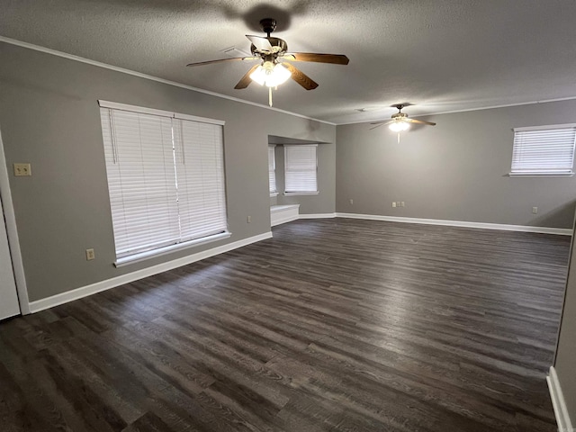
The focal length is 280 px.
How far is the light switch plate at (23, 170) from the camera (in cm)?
264.3
